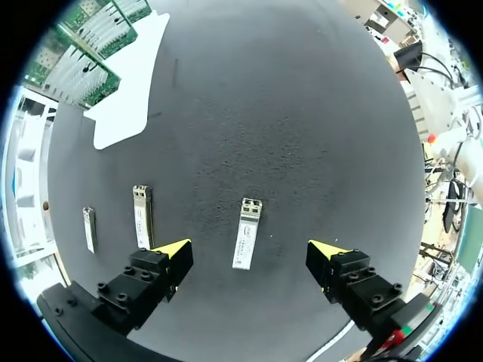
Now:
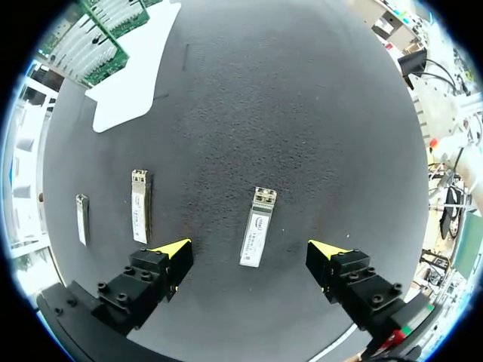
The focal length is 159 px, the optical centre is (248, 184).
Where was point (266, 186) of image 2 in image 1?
[254, 197]
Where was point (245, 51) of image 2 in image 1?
[231, 63]
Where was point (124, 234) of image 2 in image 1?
[129, 242]
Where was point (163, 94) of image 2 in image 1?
[156, 113]
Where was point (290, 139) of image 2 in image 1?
[275, 151]
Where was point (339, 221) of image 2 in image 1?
[327, 226]
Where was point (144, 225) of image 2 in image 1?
[147, 234]
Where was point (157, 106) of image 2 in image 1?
[151, 125]
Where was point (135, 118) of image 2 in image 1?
[132, 136]
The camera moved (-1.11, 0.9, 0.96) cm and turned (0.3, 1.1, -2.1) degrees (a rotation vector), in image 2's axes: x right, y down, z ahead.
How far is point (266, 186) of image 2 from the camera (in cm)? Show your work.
In image 1: (254, 197)
Lens distortion: small
With the camera's turn undone = (254, 197) rotated by (-0.3, -1.1, 2.1) degrees = (250, 198)
Shift in x = 250 - 266 = -16 px
Pixels from centre = 250 - 248 = 2 px
Depth = (focal length * move right - pixels from centre * move ahead) / shift = (159 * (-1.11) - 2 * 0.96) / (-16) = (-176.49 - 1.92) / (-16) = -178.41 / (-16) = 11.2 cm
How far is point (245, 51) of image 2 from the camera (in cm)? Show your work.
In image 1: (231, 63)
Lens distortion: too large to triangulate
Depth by eye ≈ 11.0 cm
